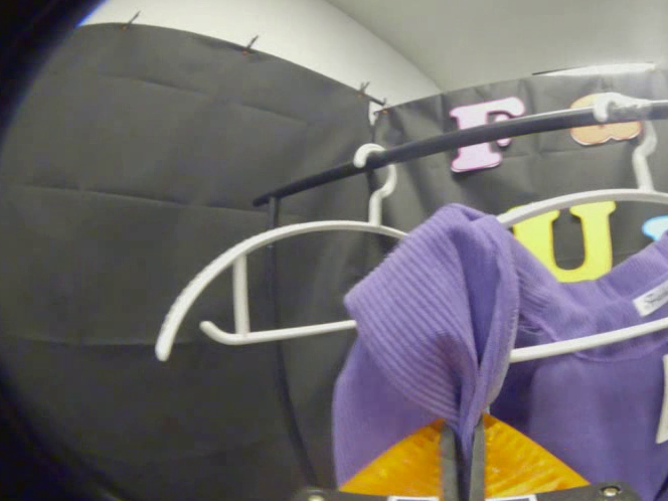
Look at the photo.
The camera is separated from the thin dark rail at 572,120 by 17.7 centimeters.
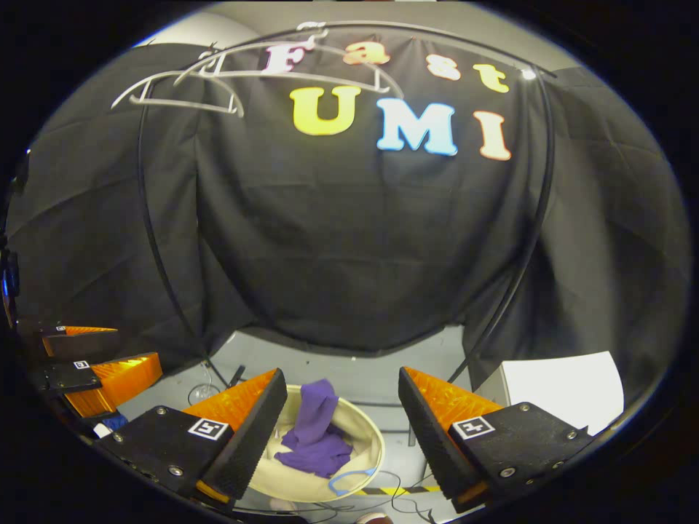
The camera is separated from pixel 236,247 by 105.2 centimeters.
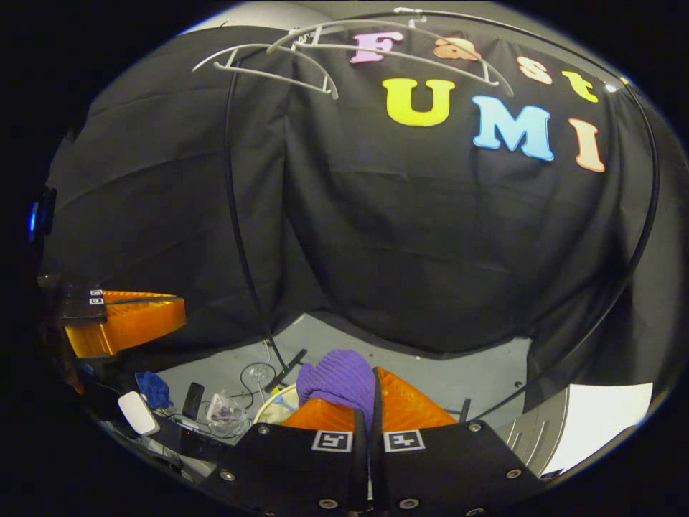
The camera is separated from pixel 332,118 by 85.4 centimeters.
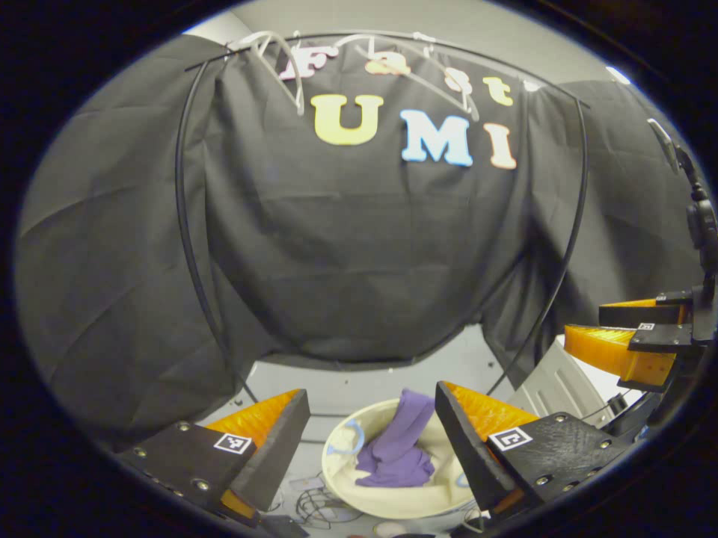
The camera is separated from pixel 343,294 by 109.7 centimeters.
